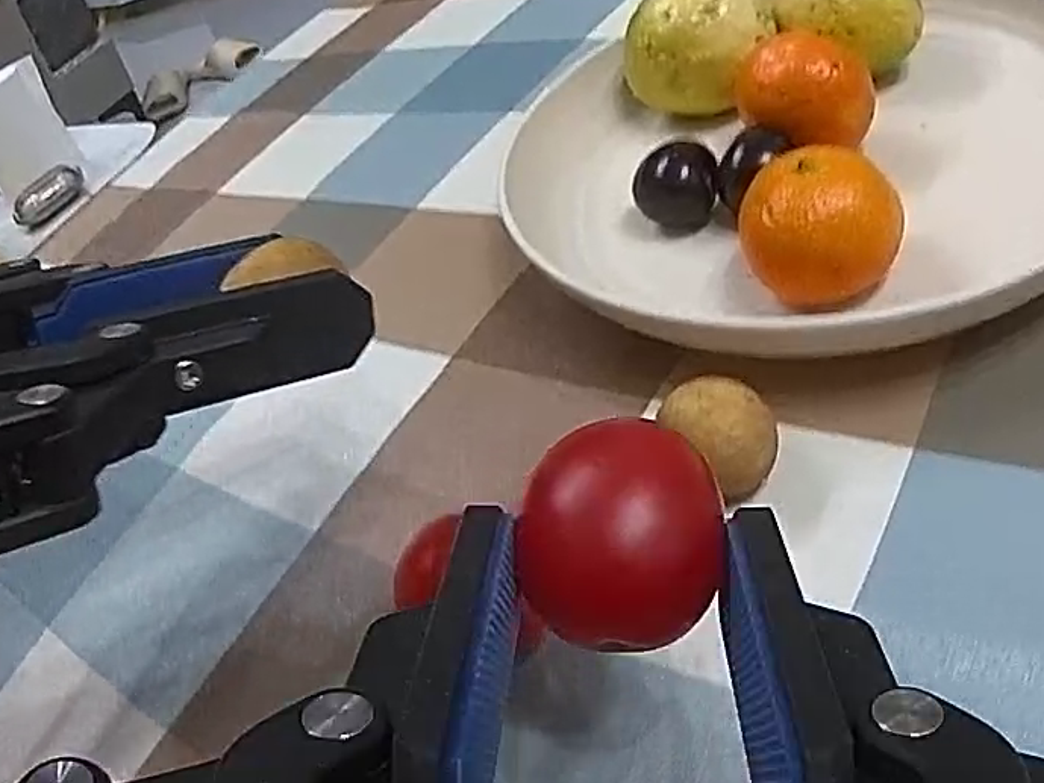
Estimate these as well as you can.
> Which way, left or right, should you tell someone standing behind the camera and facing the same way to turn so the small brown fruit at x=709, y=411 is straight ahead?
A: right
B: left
A
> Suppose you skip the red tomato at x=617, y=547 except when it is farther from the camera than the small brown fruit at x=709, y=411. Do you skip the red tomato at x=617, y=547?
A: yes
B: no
A
